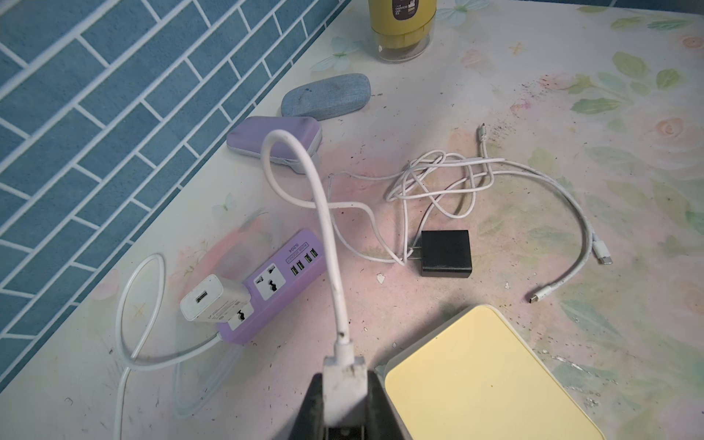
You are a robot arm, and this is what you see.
Which way, right or left, should you tell someone standing behind the camera and facing the same way to turn so the white charger is straight ahead? Answer in JSON.
Answer: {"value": "left"}
To slide the purple power strip toward the black adapter, which way should I push it, right or left, from the camera's view? Answer in JSON.
Answer: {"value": "right"}
Coming at the black adapter from the same side as the white charger: is that the right or left in the camera image? Answer in JSON.
Answer: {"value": "left"}
From the camera's view, does the purple power strip add to the count of things on the gripper's right side? Answer in JSON.
Answer: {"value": "no"}
